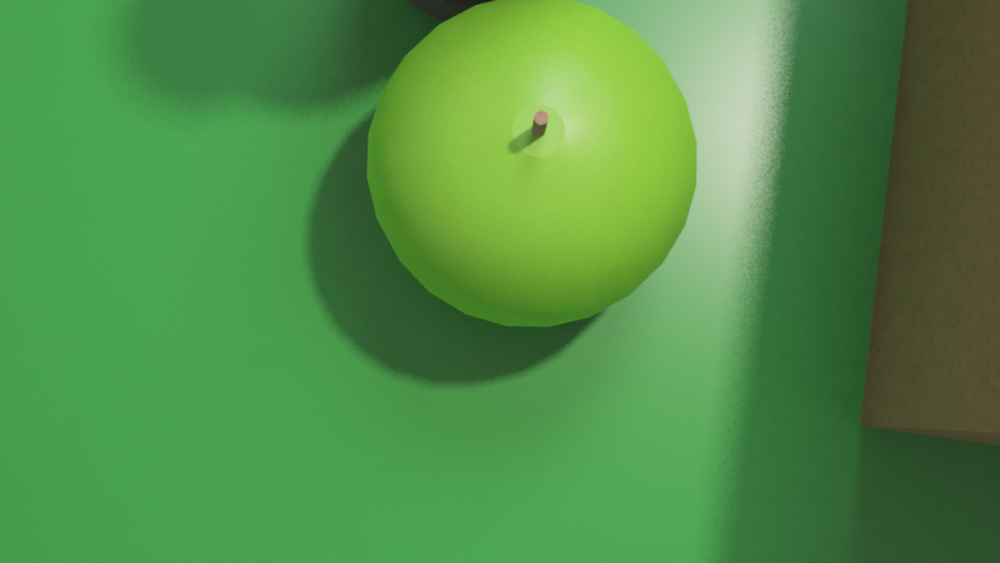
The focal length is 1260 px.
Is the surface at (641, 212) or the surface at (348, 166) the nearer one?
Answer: The surface at (641, 212)
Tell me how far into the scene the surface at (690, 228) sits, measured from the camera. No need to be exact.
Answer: 28 centimeters
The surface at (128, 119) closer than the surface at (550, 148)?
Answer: No
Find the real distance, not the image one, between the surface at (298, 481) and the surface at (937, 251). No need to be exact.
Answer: 14 centimeters
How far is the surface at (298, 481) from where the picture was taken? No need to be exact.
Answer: 28 centimeters
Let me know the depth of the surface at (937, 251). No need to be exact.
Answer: 25 centimeters
